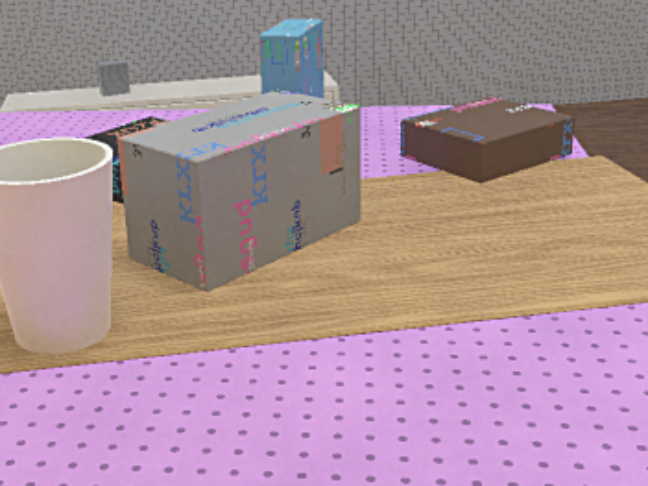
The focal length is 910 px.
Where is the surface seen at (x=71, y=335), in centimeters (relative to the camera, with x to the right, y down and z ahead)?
(-11.5, 4.2, 40.7)

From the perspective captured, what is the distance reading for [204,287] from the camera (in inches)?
18.30

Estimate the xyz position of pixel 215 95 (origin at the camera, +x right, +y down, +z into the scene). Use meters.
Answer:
(-0.278, -0.379, 2.304)

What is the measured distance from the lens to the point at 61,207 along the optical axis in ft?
1.233

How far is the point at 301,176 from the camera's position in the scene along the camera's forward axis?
49.8 cm

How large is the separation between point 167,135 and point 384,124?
0.296 metres

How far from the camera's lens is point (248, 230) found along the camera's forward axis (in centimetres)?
47.6

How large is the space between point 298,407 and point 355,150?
0.651ft

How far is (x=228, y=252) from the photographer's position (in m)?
0.469

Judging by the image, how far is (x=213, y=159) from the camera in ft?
1.455

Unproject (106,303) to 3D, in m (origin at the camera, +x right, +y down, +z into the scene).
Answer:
(-0.102, 0.029, 0.418)

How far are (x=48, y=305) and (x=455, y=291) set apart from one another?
200mm

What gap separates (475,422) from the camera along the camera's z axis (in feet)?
1.197

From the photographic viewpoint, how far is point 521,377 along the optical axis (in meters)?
0.394

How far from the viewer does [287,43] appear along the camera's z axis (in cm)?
67.6

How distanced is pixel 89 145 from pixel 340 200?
0.165 meters

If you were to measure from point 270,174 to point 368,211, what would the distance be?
4.11 inches
